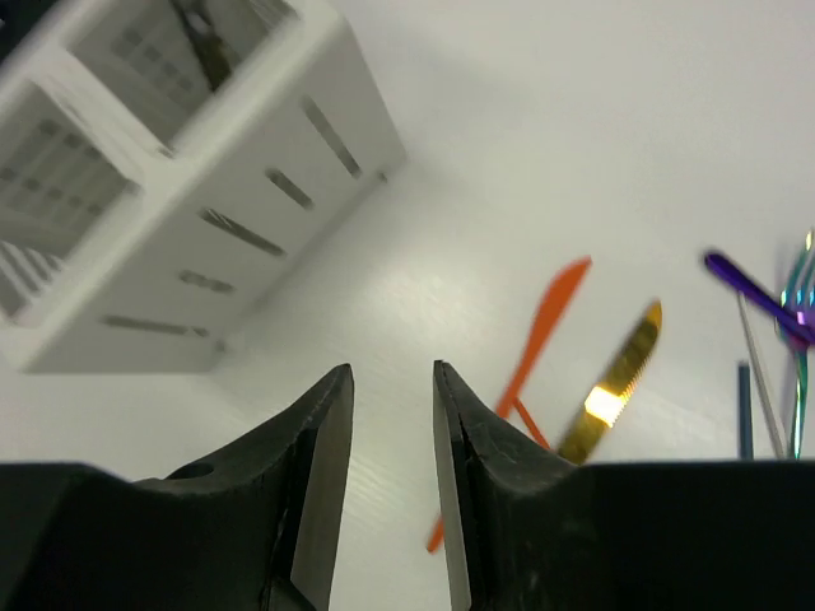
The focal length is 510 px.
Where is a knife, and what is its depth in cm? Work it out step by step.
Location: (609, 395)
Edge pixels: (604, 375), (631, 393)
Size in the image = √((631 - 604)² + (393 - 375)²) = 32 px
True size ≈ 1.8 cm
Depth = focal length · true size / size in the image = 510 · 1.8 / 32 = 28.7 cm
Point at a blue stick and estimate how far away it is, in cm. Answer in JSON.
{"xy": [745, 410], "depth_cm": 26.6}
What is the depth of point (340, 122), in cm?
23.8
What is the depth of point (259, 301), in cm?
31.8
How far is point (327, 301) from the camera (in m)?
0.311
